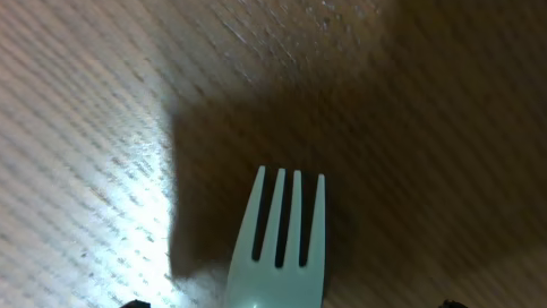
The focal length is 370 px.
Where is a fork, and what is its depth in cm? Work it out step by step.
Location: (273, 294)
Edges: (227, 277), (322, 289)
Span in pixels = sqrt((322 - 227)^2 + (289 - 277)^2) = 96 px
True span ≈ 2.5 cm
Distance from the camera = focal length * true span / span in pixels = 370 * 2.5 / 96 = 9.6 cm
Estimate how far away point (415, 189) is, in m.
0.097
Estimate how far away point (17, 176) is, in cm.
9.7
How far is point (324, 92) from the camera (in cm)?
8.8
